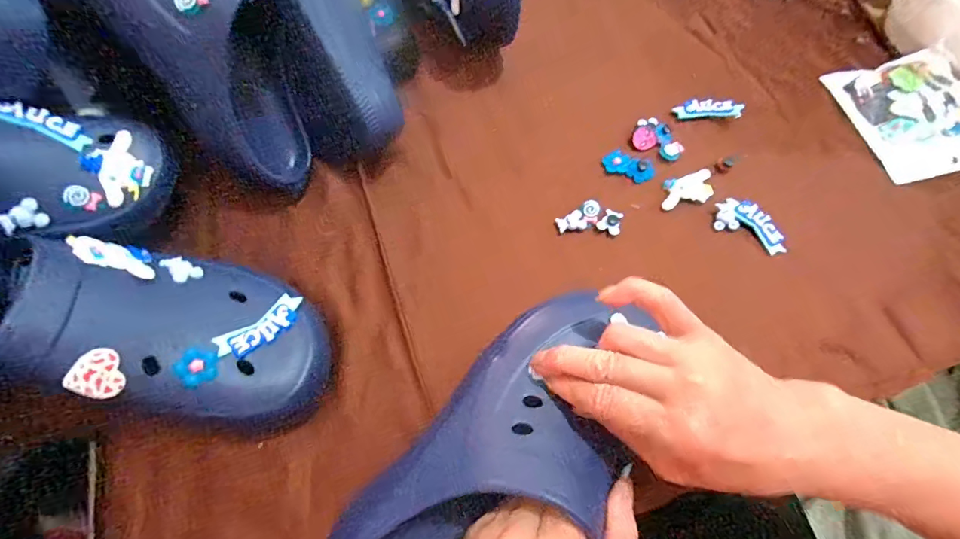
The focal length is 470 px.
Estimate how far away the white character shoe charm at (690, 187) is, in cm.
43.8
